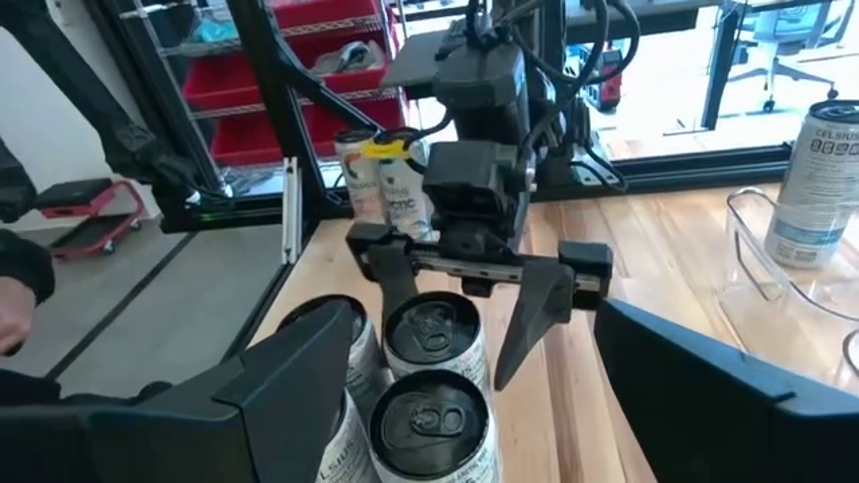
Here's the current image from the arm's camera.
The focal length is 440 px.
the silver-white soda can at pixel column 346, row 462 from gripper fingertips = 0.135 metres
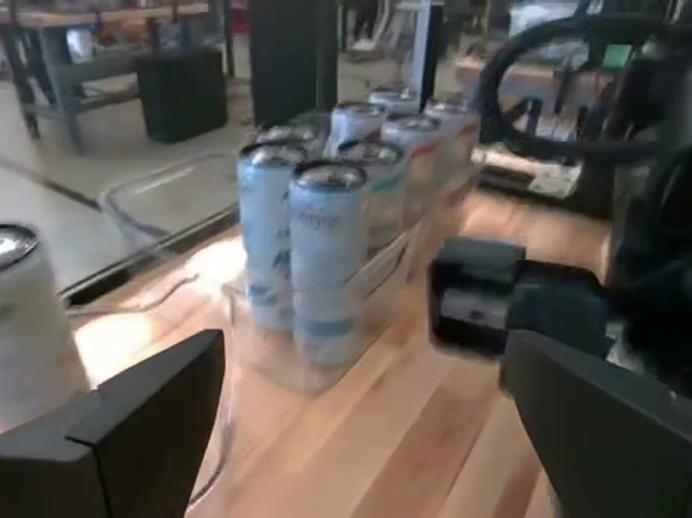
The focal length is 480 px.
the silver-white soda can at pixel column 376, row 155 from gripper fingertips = 0.275 metres
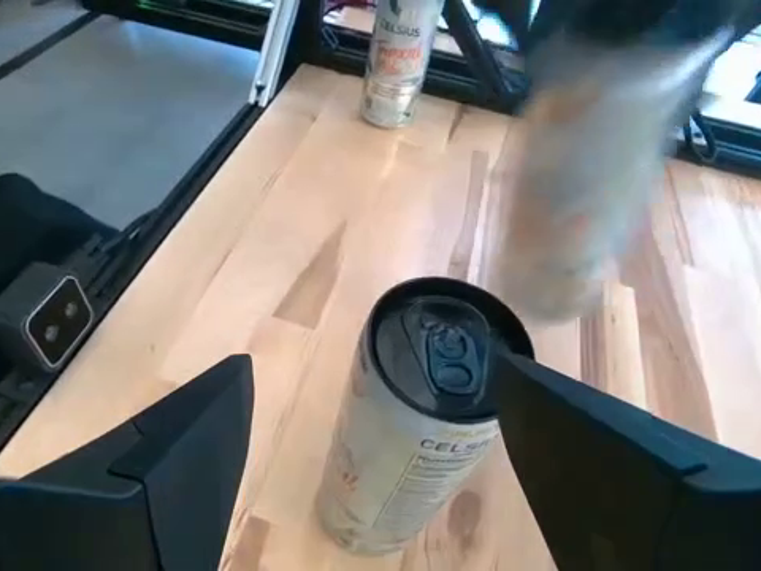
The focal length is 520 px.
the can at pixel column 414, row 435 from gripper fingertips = 0.055 metres
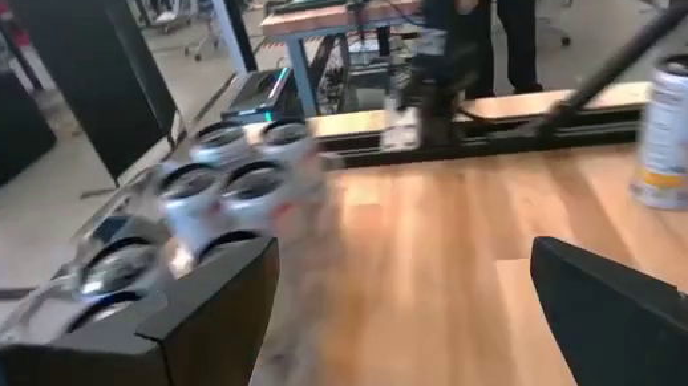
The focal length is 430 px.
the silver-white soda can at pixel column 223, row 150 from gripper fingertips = 0.327 metres
